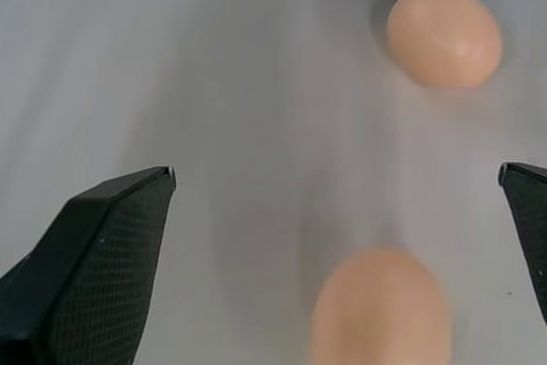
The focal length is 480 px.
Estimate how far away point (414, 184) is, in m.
0.191
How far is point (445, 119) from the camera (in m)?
0.210
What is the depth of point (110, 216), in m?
0.071
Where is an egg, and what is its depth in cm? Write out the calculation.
Position in the image: (381, 352)
Edge pixels: (311, 340), (450, 340)
Size in pixels = 450 - 311 = 139 px
Real size ≈ 3.9 cm
Distance from the camera = focal length * real size / size in pixels = 480 * 3.9 / 139 = 13.5 cm
